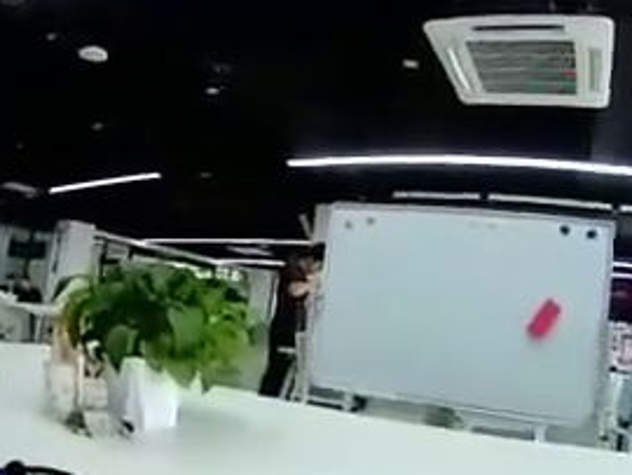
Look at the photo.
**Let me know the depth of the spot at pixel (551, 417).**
1.21 m

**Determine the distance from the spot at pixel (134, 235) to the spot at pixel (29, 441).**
5.29 m

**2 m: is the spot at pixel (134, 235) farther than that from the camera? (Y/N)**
Y

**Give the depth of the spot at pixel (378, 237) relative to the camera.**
1.57 m

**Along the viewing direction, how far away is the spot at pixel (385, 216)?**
1.58 m

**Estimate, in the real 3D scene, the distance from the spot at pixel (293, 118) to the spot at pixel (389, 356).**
2.97 m

